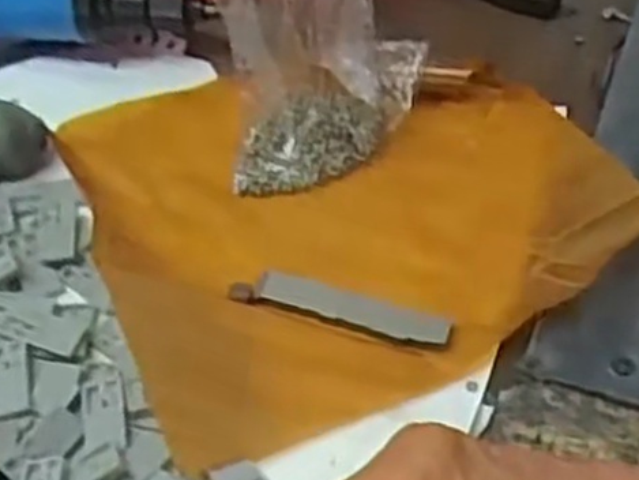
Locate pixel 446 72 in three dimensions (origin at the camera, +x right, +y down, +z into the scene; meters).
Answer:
(0.054, -0.071, 0.443)

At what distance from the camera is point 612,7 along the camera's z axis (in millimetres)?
486

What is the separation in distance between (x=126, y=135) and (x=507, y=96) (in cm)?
16.1

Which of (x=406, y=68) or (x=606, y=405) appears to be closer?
(x=606, y=405)

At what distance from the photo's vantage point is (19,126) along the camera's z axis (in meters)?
0.426

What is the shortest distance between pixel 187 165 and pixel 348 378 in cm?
12.8

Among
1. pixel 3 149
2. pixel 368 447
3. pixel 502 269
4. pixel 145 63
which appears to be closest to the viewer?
pixel 368 447

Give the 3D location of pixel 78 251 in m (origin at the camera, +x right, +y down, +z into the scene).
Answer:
(-0.090, 0.005, 0.402)

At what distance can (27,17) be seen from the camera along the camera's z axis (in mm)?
478

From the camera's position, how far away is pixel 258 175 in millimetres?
426

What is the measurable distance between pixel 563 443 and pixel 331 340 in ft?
0.291

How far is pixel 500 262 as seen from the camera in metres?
0.386

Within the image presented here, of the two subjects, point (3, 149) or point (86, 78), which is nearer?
point (3, 149)

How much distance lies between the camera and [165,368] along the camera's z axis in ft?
1.172

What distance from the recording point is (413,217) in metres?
0.411

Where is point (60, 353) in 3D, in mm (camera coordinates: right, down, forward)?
(-90, 40, 373)

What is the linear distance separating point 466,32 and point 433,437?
10.56 inches

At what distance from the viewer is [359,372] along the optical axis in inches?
14.27

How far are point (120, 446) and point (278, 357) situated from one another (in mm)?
61

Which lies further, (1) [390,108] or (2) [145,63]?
(2) [145,63]

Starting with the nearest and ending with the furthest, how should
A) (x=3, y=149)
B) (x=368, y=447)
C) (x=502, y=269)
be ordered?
(x=368, y=447), (x=502, y=269), (x=3, y=149)

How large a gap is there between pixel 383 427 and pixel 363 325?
0.137 ft

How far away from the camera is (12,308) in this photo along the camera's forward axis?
384 millimetres
